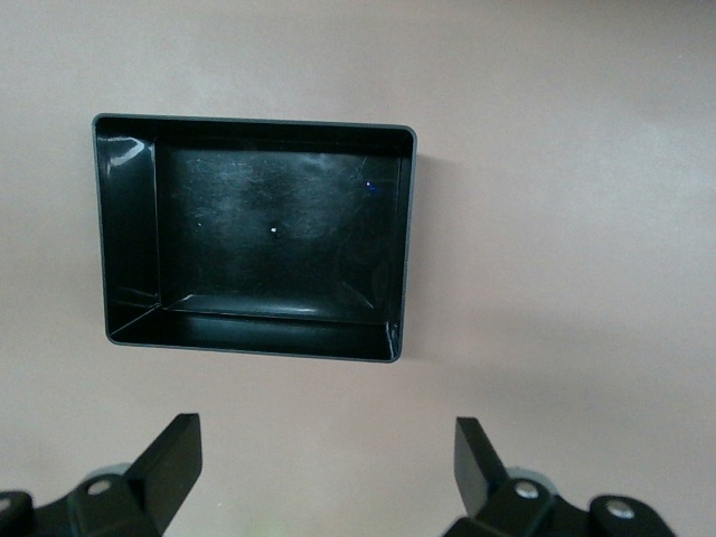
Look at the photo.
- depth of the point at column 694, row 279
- I'd estimate 52.3 centimeters.
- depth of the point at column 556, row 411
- I'd estimate 56.2 centimeters.
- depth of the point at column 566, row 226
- I'd estimate 52.0 centimeters.
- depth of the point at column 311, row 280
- I'd estimate 54.6 centimeters.
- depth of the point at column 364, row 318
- I'd estimate 55.1 centimeters.
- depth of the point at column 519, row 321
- I'd estimate 54.3 centimeters.
